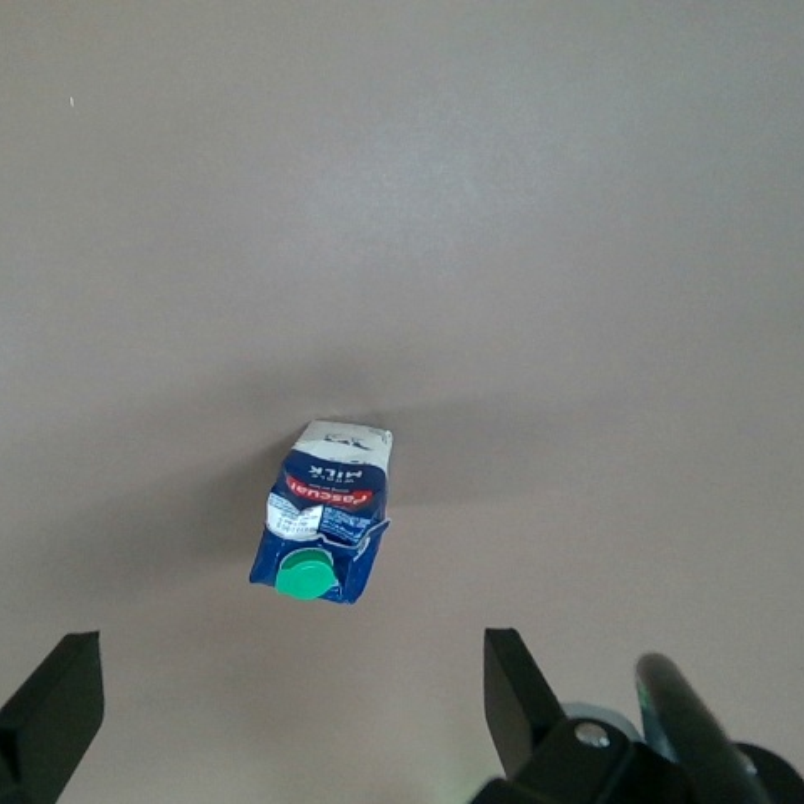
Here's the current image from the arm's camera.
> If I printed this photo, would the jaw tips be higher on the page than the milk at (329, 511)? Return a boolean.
false
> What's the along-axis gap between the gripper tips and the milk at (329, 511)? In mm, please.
about 209 mm
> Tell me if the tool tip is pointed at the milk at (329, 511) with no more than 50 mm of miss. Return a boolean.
true
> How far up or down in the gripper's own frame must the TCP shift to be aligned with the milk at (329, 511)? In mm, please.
26 mm down
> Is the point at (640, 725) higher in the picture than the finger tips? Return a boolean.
false
